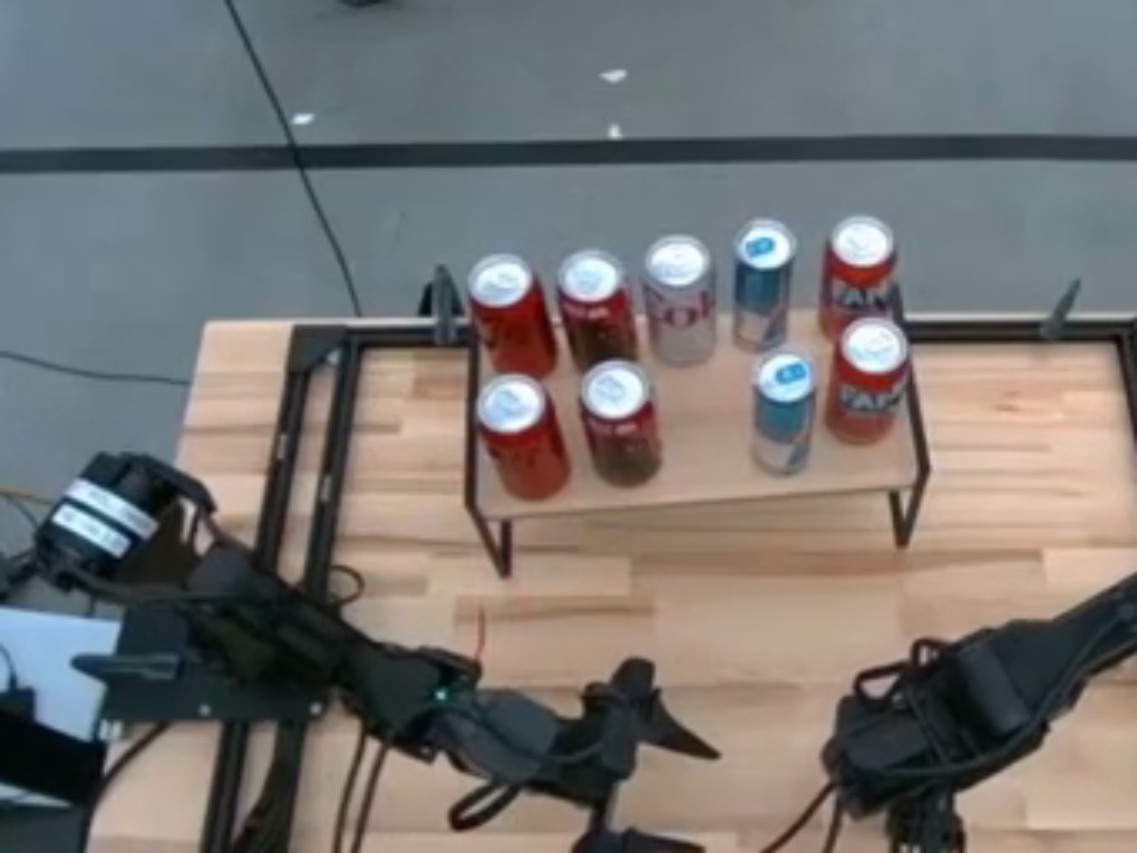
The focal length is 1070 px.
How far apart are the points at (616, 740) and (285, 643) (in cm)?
23.9
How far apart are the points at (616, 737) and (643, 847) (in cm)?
10.0
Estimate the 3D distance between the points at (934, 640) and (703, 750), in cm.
21.1
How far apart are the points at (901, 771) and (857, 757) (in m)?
0.035
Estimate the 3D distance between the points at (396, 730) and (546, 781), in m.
0.119
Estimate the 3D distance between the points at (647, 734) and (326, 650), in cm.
27.6
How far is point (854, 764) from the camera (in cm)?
69.8
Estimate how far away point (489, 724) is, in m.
0.739
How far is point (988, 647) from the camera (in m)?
0.676
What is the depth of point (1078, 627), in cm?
66.6
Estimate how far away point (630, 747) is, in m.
0.786
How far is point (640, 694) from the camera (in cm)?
86.1
